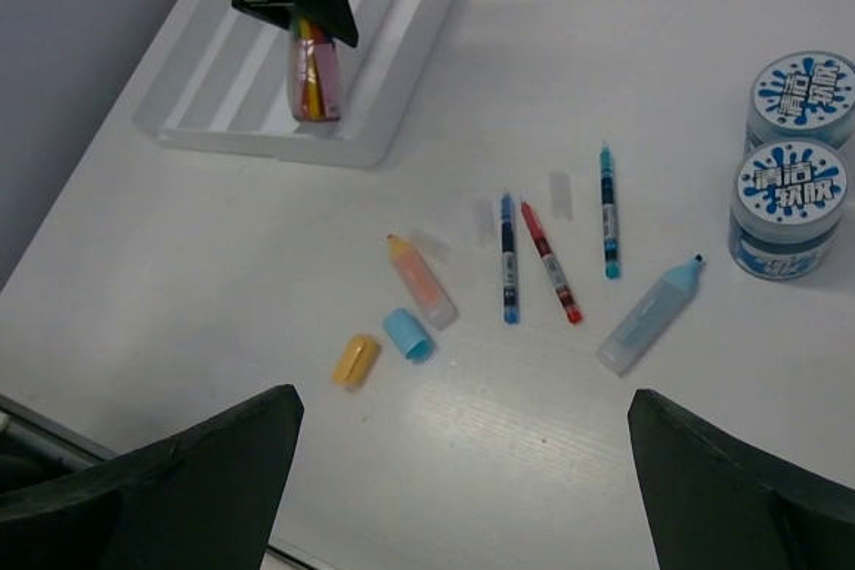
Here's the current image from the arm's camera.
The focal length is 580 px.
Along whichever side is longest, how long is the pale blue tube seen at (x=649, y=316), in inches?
Approximately 4.0 in.
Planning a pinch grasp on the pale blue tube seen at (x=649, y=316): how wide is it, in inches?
Approximately 1.1 in.
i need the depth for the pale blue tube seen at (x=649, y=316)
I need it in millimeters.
Approximately 398 mm.
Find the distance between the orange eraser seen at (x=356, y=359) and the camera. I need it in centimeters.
Approximately 46.3 cm.
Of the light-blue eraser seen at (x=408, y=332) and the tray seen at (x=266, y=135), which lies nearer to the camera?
The light-blue eraser.
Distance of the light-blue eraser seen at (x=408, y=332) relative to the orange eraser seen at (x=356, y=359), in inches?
Approximately 1.9 in.
